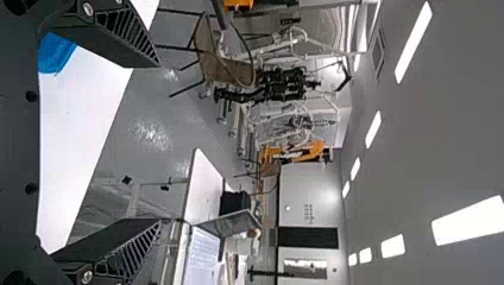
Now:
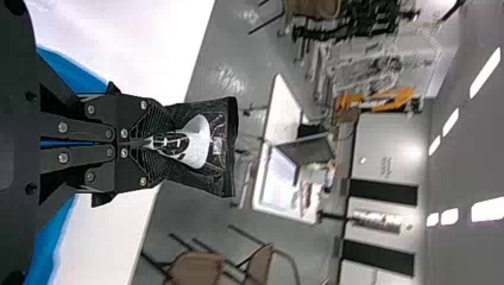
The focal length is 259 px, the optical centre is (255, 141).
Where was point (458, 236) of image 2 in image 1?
[374, 274]
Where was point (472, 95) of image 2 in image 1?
[368, 146]
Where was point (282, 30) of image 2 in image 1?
[203, 92]
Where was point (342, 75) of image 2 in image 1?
[263, 130]
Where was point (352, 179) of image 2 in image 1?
[280, 227]
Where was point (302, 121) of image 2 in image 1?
[225, 189]
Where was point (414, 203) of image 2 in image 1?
[336, 245]
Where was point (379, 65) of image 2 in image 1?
[294, 123]
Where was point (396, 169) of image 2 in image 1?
[317, 214]
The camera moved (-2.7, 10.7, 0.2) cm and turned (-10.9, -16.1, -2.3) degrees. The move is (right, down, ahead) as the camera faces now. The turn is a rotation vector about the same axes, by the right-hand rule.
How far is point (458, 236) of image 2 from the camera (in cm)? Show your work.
Match in image 1: (374, 274)
Lens distortion: small
Without the rotation = (374, 274) rotated by (10.9, 16.1, 2.3) degrees = (457, 241)
Parallax in y = 241 - 236 = 5 px, too small to triangulate
Depth: about 496.6 cm
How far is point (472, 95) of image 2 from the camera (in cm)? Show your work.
Match in image 1: (368, 146)
Lens distortion: small
Without the rotation = (368, 146) rotated by (10.9, 16.1, 2.3) degrees = (473, 99)
Parallax in y = 99 - 95 = 4 px, too small to triangulate
Depth: about 486.6 cm
